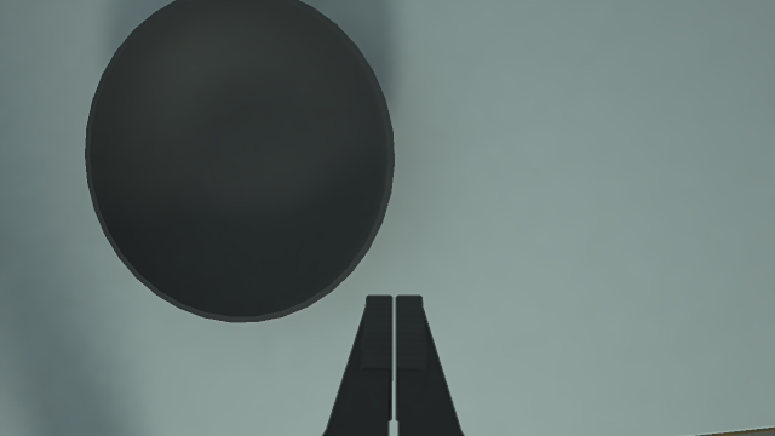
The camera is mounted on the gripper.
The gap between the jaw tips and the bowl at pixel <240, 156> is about 187 millimetres.
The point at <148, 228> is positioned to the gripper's left.
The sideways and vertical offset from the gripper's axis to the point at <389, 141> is 3 millimetres left and 13 millimetres up.
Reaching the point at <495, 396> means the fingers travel 55 millimetres right, 122 millimetres down and 98 millimetres forward.
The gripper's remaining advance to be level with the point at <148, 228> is 141 millimetres.
